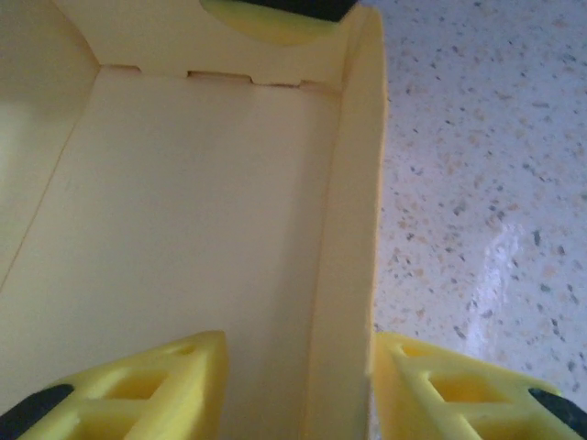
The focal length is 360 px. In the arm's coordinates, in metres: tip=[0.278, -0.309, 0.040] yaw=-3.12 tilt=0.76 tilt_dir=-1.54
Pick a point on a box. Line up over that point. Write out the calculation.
Box: at (190, 148)
Where the gripper would land: (298, 345)
Offset right in the picture ~ -0.042 m
Offset up in the picture ~ 0.070 m
Picture right, in the arm's axes = (cos(yaw), sin(yaw)) = (cos(-3.12), sin(-3.12)) = (-1.000, -0.022)
Picture up, in the arm's axes = (-sin(yaw), cos(yaw)) = (0.022, -1.000)
Move = offset right * picture right + offset up * picture up = -0.042 * (-1.000, -0.022) + 0.070 * (0.022, -1.000) = (0.044, -0.069) m
New position = tip + move = (0.278, -0.309) + (0.044, -0.069) = (0.322, -0.378) m
Distance to move = sqrt(0.044**2 + (-0.069)**2) = 0.082 m
Already lined up (within 0.02 m)? 0.082 >= 0.02, so no
